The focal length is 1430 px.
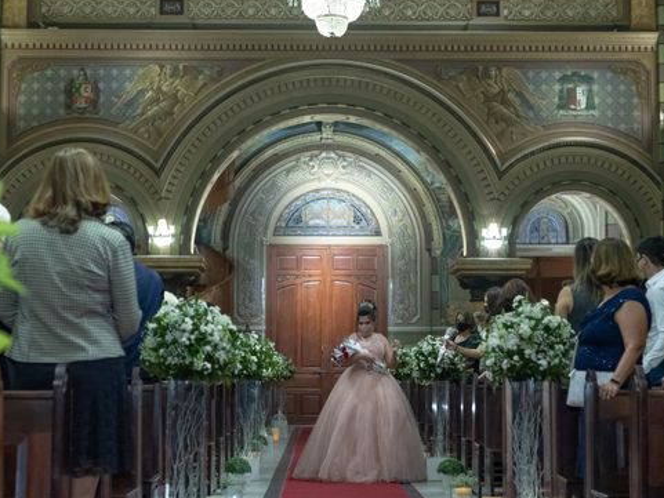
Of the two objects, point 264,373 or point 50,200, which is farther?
point 264,373

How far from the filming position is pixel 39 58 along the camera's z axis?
71.8ft

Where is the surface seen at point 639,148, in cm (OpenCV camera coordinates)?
(474, -155, 2204)

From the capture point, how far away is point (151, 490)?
8.75 meters

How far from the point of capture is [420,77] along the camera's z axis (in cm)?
2210

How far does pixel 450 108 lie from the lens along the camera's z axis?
22091mm

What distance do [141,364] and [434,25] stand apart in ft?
44.6

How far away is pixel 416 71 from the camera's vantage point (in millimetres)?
22101

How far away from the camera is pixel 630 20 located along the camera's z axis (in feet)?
72.5

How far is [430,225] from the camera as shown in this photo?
1153 inches

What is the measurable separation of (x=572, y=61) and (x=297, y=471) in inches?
385

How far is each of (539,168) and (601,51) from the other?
2.06m

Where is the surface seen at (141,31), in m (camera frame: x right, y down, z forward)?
(-2.92, -3.34, 21.91)

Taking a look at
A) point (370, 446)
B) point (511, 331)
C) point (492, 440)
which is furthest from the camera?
point (370, 446)

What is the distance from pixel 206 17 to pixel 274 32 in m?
1.09

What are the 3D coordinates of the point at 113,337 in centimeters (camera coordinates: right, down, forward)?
(-84, 34, 551)

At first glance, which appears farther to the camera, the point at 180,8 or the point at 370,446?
the point at 180,8

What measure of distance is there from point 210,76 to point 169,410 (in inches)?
538

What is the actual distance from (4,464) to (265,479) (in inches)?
394

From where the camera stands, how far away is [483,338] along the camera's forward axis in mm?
11203

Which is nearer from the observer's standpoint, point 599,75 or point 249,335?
point 249,335

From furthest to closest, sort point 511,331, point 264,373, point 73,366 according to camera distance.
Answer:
point 264,373 > point 511,331 > point 73,366

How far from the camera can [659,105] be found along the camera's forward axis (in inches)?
867
